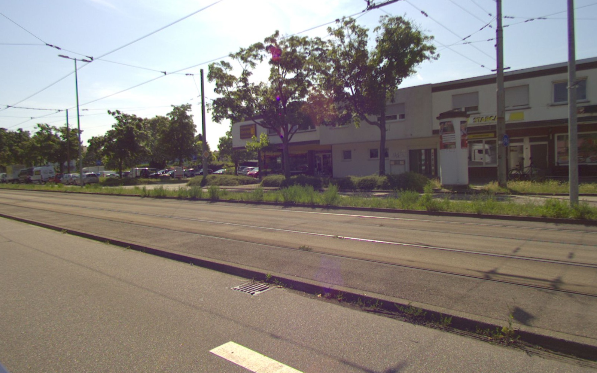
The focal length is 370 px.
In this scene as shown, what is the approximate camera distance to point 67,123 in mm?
55198

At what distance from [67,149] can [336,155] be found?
4384 centimetres

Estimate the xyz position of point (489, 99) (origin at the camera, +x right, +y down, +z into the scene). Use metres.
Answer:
(12.66, -5.63, 25.31)

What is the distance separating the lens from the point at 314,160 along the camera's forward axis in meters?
37.6

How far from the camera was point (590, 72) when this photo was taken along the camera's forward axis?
72.2ft

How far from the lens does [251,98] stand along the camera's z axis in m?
26.2

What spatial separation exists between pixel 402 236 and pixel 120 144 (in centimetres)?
4444

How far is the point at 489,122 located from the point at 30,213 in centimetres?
2646

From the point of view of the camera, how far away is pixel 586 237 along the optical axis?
7272 mm

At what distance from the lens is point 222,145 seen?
220ft

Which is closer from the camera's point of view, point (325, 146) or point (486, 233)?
point (486, 233)

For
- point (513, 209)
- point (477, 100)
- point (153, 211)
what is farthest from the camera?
point (477, 100)

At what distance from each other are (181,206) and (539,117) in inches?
865

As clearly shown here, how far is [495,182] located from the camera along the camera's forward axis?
2359 centimetres

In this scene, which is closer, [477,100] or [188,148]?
[477,100]

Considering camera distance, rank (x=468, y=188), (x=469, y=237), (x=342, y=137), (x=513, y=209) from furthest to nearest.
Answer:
(x=342, y=137), (x=468, y=188), (x=513, y=209), (x=469, y=237)

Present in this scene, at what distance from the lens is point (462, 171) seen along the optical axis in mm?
20216

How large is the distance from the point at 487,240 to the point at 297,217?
5270 mm

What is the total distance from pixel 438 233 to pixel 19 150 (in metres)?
75.8

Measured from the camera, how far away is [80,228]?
10286 mm

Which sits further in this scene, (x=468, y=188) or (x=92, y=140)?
(x=92, y=140)

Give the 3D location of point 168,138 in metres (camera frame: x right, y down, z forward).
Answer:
(-16.53, -5.93, 46.53)

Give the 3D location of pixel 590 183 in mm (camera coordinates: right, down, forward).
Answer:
(14999, -173, 19995)
